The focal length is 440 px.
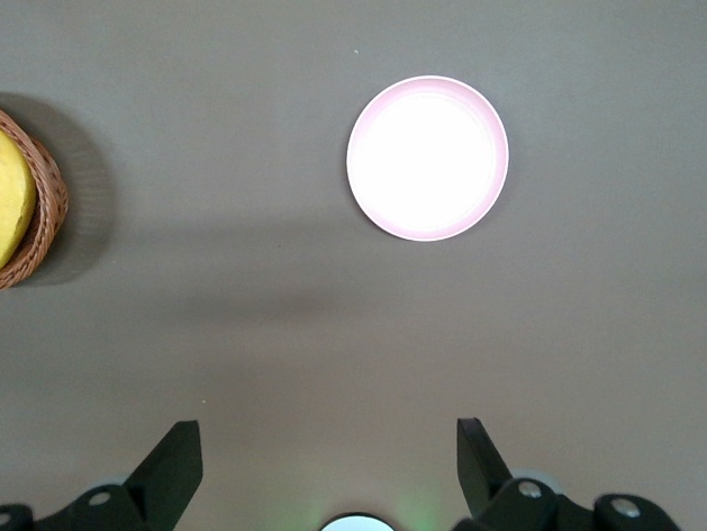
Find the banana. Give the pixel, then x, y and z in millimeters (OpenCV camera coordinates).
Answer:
(11, 196), at (-413, -84, 526)

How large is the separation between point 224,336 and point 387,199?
11.82 inches

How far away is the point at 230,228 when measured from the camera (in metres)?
0.583

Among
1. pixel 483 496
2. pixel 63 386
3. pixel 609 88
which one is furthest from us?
pixel 63 386

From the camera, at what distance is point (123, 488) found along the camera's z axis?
107mm

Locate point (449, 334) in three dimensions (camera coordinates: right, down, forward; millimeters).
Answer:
(133, 97, 606)

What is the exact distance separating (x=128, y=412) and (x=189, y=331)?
17.1 centimetres

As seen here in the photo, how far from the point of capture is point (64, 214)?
57.1 cm

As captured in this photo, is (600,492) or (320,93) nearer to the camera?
(320,93)

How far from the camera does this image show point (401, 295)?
0.595 meters

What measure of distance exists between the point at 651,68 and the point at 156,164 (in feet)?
2.052

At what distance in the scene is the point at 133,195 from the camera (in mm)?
577

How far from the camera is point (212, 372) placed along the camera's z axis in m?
0.634

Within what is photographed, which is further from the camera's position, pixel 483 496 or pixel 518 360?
pixel 518 360

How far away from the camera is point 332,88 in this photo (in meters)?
0.537

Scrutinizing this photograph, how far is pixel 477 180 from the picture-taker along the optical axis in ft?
1.791

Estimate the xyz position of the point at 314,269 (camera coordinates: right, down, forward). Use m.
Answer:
(-0.053, 0.005, 0.592)

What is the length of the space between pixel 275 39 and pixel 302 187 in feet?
0.586
